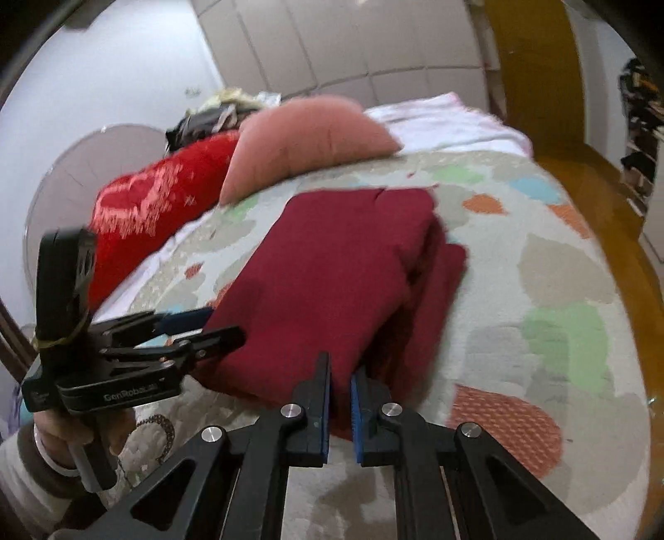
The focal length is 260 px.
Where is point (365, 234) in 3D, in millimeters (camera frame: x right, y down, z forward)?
(25, -45, 192)

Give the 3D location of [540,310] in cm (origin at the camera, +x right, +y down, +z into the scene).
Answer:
(17.4, 1.3, 16.3)

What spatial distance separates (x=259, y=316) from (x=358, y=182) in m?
0.334

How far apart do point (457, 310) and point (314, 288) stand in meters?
0.120

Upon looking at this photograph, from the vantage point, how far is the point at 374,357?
146 mm

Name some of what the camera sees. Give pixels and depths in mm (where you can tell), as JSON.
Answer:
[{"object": "wooden floor", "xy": [602, 216]}, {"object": "garment", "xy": [340, 265], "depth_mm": 174}]

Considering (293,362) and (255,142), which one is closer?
(293,362)

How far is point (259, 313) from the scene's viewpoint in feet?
0.597

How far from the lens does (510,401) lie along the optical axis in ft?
0.428

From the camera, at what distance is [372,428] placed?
0.074m

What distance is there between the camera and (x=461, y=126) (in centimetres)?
56.1

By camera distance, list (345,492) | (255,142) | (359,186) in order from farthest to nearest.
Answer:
1. (255,142)
2. (359,186)
3. (345,492)

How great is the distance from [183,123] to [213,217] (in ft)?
2.682

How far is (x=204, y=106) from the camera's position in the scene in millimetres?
792

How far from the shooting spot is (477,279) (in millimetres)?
209

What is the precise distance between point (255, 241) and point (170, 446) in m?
0.319

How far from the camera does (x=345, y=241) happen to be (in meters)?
0.195

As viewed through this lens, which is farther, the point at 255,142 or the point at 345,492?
the point at 255,142
